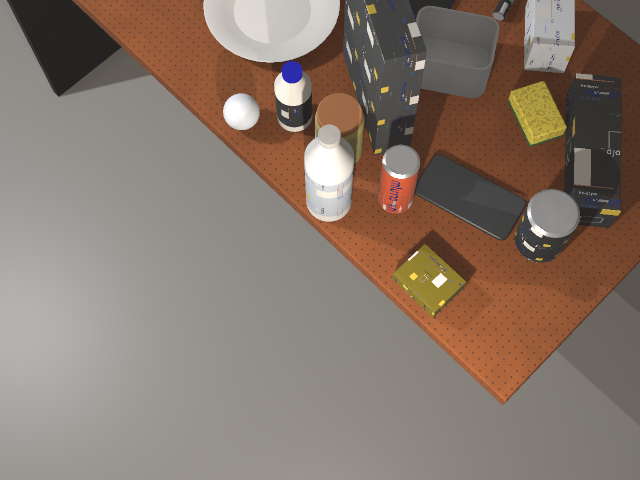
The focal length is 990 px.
The box at (549, 35) lies at roughly five feet from the camera.
Of the spot at pixel (469, 192) and the spot at pixel (590, 0), the one in front from the camera's view is the spot at pixel (469, 192).
The bottle at (293, 97) appears at a camera distance of five feet.
Looking through the camera, the bin at (457, 47) is about five feet away.
The extra depth of the spot at pixel (27, 68) over the spot at pixel (601, 216) is three feet.
The distance of the spot at pixel (442, 257) from the bottle at (293, 97) is about one foot.
